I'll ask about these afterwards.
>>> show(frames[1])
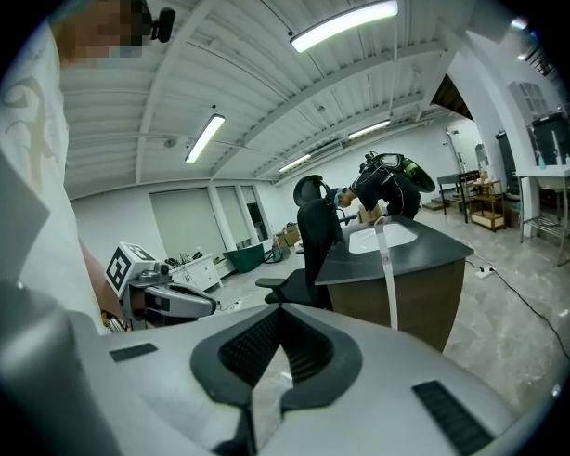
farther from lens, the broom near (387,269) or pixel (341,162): pixel (341,162)
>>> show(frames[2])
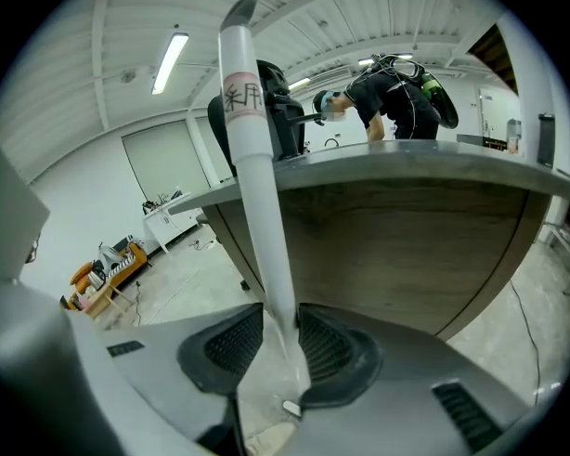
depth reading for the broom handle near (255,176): 6 cm
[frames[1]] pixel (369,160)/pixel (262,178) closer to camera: pixel (369,160)
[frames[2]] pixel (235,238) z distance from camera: 22 cm
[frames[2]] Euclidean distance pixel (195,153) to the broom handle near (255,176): 391 cm
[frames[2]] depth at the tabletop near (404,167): 5 cm
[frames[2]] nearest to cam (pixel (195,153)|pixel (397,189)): pixel (397,189)
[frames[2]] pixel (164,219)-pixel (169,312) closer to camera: pixel (169,312)
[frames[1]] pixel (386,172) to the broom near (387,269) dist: 112 cm
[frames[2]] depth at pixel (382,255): 12 cm
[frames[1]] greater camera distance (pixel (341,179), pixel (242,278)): pixel (341,179)
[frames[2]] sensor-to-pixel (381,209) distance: 10 cm
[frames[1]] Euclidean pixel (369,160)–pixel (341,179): 357 cm
